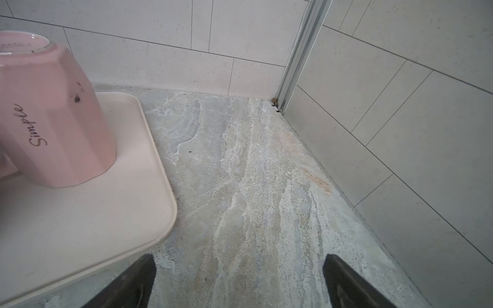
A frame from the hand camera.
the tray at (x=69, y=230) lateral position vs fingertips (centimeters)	left: 15.8
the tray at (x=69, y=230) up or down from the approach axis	down
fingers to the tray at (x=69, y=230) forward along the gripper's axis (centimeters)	5.3
